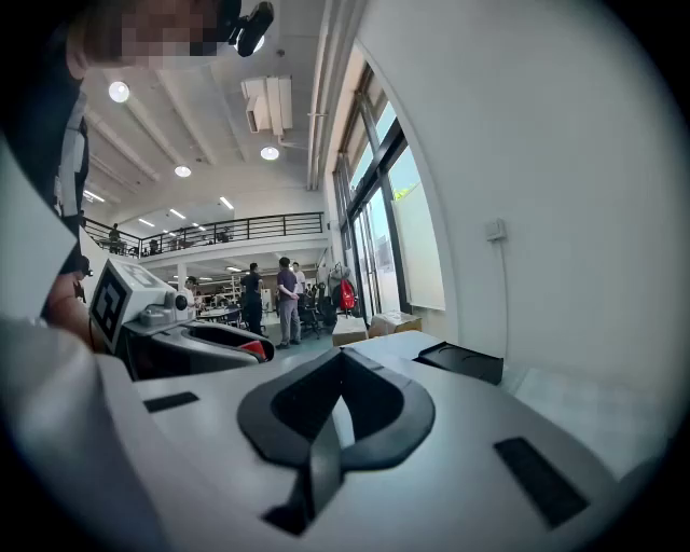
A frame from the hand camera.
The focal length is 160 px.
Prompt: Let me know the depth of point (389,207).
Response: Approximately 1.97 metres

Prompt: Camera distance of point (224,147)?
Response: Approximately 3.71 metres

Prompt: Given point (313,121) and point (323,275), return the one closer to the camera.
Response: Point (313,121)

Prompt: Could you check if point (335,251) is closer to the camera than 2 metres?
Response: No

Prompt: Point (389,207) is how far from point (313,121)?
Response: Approximately 3.12 metres

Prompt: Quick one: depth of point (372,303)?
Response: Approximately 2.80 metres

